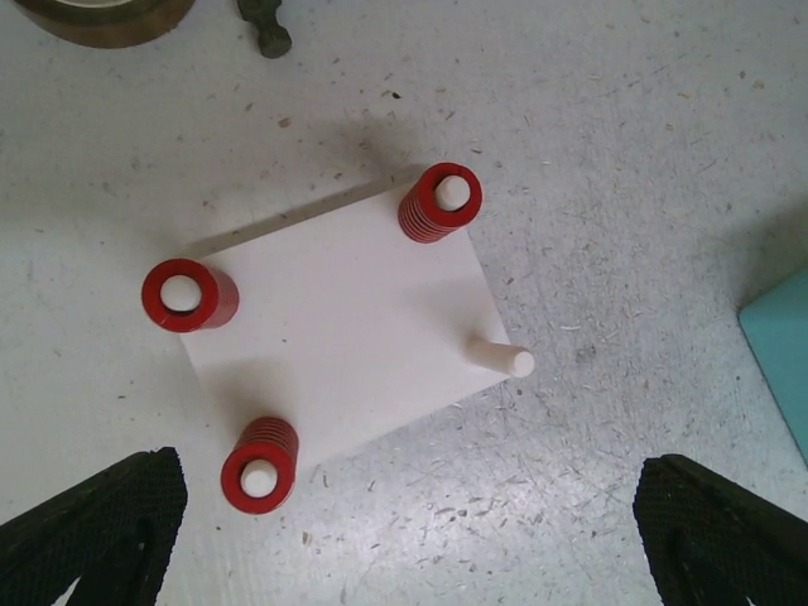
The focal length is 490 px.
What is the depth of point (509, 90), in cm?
29.3
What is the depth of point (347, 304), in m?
0.26
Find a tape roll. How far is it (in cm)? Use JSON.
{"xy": [99, 24], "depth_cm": 23.3}
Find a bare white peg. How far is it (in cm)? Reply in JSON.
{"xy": [511, 360], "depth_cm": 21.5}
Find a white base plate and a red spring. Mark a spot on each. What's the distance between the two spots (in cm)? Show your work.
White base plate: at (357, 318), depth ≈ 25.9 cm
Red spring: at (424, 221), depth ≈ 22.4 cm
Gap across the image ≈ 5.6 cm
Depth gap = 25.9 - 22.4 = 3.5 cm
Straight-line distance = √(gap across the image² + depth gap²) = √(5.6² + 3.5²) = 6.6 cm
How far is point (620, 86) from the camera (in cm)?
30.7
